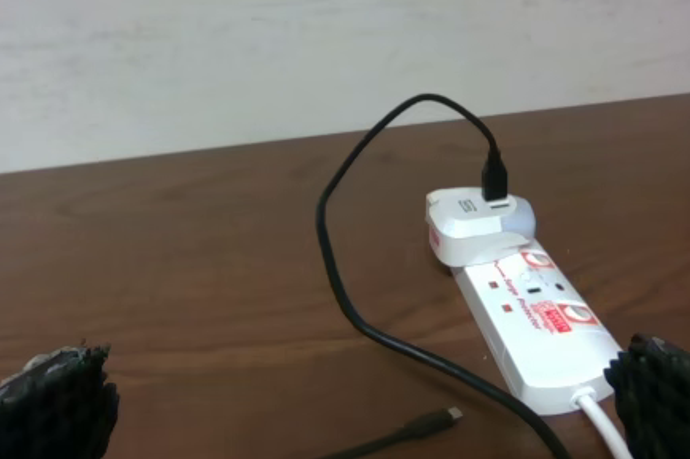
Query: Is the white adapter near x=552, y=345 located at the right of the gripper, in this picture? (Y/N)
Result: Y.
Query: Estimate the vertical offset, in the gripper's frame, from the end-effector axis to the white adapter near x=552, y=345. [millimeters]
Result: down: 119
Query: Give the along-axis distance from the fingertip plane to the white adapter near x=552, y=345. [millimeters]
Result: 155
